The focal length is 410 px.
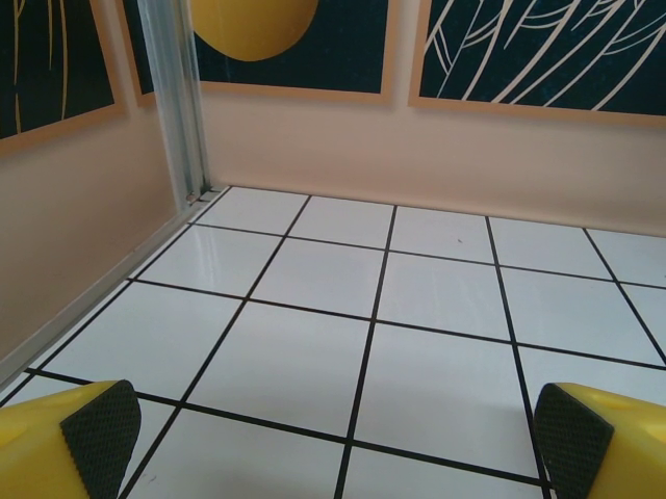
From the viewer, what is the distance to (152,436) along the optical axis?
0.22m

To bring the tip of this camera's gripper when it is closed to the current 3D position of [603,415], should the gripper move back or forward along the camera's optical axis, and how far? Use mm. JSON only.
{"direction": "back", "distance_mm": 21}

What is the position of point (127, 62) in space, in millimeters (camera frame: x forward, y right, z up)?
(415, -207, 193)

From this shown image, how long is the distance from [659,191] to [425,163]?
248 mm

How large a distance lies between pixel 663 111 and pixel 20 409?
52.9cm

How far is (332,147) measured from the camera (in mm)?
490

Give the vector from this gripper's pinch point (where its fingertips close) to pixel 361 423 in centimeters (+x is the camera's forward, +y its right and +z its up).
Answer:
(13.7, 1.6, -6.3)

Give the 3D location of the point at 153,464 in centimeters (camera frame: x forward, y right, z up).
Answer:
(20.8, -9.0, -10.8)

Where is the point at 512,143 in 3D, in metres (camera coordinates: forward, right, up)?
(0.444, 0.197, 0.117)

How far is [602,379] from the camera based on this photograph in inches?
10.28

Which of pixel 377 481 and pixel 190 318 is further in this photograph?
pixel 190 318

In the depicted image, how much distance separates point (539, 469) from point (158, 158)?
0.47m

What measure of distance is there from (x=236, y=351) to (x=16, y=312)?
0.19m

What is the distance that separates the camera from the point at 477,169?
0.47 meters

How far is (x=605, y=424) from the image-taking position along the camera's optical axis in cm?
7.1

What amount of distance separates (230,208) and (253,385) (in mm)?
246

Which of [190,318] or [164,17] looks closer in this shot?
[190,318]

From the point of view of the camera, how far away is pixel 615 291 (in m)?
0.34

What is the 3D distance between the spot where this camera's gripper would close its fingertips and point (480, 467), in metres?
0.16

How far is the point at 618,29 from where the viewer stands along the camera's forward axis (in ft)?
1.24

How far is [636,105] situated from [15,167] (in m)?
0.56

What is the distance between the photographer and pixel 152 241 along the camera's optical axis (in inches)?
15.34

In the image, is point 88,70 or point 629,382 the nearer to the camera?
point 629,382

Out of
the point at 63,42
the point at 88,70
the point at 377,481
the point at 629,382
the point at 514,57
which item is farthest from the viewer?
the point at 514,57

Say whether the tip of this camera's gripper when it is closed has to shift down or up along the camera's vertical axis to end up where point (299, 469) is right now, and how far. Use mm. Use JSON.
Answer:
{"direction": "down", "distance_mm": 76}

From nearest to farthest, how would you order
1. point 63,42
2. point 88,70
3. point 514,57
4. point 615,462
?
point 615,462 < point 63,42 < point 88,70 < point 514,57

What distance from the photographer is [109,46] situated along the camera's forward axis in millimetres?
389
